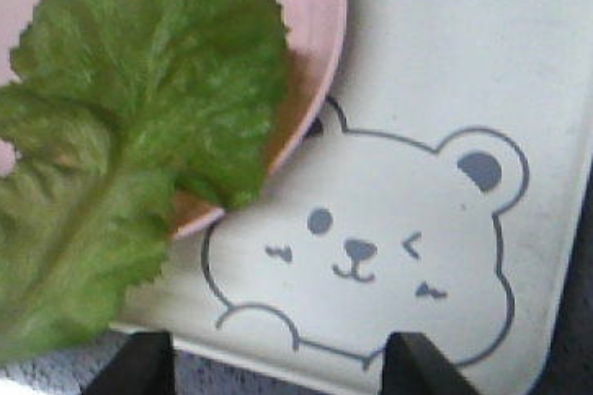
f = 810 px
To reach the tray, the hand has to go right.
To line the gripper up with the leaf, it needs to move 4.7 centimeters left.
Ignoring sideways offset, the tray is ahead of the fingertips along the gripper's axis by 17.7 centimeters.
